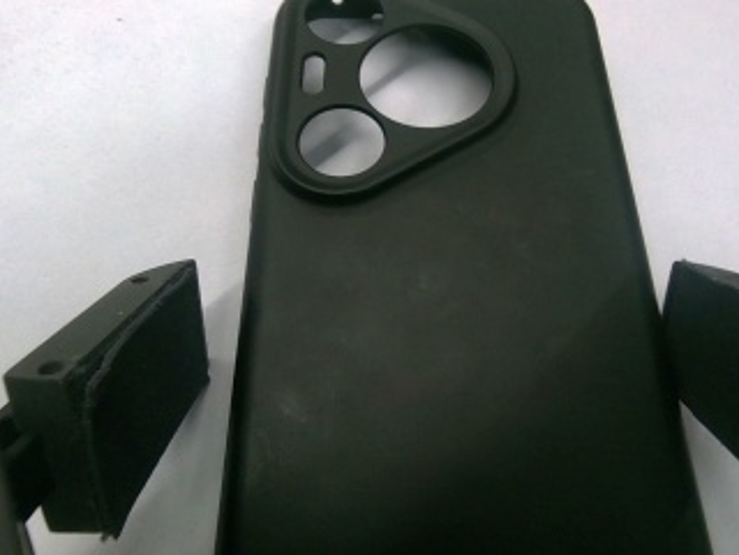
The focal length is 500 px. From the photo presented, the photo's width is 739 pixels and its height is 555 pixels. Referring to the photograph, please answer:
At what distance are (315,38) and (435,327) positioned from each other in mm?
74

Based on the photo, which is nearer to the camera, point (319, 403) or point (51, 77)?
point (319, 403)

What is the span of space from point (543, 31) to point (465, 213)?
5.4cm

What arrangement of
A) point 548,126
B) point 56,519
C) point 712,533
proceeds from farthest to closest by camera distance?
point 548,126
point 712,533
point 56,519

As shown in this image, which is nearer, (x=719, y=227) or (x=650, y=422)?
(x=650, y=422)

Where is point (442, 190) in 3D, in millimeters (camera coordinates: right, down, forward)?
(15, -18, 102)

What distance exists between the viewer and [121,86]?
0.128 metres

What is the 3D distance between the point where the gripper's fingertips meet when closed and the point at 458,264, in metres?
0.017

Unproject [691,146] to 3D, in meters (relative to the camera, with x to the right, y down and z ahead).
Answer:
(0.077, -0.031, 0.118)

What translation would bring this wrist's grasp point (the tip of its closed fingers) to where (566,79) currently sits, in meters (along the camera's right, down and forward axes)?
(0.033, -0.047, 0.001)

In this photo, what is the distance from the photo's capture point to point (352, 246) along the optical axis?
98mm

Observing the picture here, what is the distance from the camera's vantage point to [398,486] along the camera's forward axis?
0.246ft

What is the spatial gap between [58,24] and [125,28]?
1.9 centimetres

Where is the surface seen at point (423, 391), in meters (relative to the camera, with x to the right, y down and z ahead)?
(0.009, 0.020, 0.087)

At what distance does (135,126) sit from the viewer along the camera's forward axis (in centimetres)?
12.3

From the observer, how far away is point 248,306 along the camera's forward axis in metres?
0.095

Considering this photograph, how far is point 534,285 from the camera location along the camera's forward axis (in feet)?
0.308

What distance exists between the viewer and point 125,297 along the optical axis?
0.248ft

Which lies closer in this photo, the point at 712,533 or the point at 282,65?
the point at 712,533

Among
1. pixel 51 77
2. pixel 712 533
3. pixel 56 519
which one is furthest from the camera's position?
pixel 51 77

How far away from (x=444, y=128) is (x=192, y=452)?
0.080m

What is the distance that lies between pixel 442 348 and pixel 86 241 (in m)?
0.081

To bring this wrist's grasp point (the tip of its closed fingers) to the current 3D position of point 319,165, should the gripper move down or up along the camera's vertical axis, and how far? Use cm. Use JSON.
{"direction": "up", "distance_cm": 2.8}

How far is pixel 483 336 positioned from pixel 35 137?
11.5 centimetres

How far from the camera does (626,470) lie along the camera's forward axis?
7.5 cm

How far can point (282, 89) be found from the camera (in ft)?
0.367

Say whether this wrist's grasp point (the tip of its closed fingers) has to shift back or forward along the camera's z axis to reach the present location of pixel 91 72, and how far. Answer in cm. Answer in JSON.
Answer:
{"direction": "forward", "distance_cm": 1.8}
